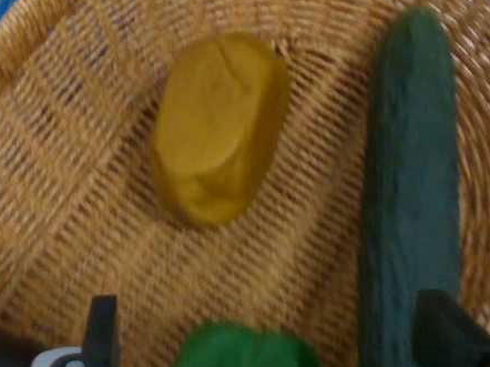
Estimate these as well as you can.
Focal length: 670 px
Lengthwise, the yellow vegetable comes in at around 9 centimeters.
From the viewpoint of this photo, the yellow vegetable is 28 centimeters away.
